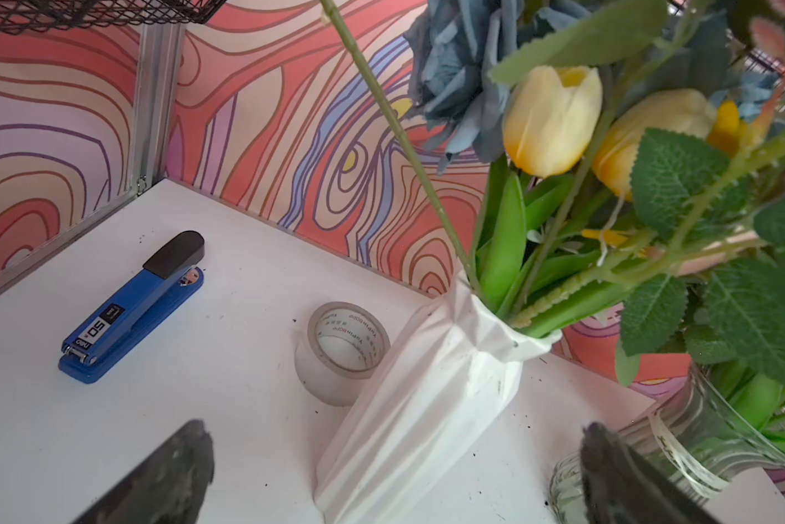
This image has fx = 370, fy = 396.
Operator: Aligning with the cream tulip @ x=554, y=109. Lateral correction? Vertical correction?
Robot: Right 60 millimeters, up 64 millimeters
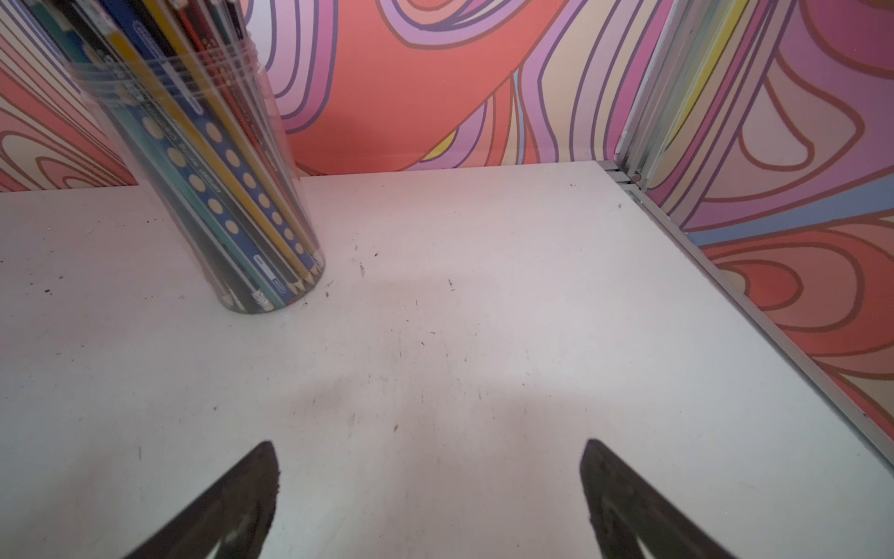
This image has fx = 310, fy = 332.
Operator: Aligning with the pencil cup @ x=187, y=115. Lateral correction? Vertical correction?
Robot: Left 119 millimeters, up 87 millimeters
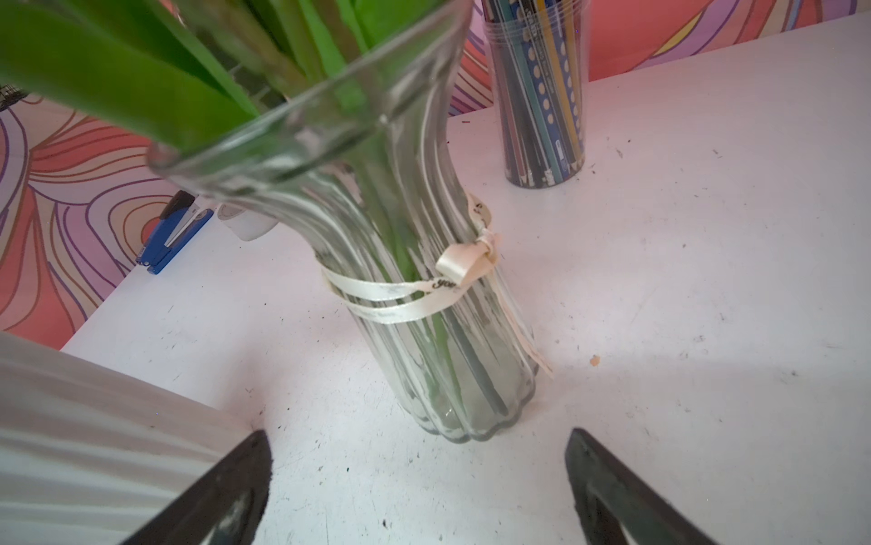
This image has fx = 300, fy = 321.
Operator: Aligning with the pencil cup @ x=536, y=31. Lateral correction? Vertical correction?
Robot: Right 87 millimeters, up 138 millimeters
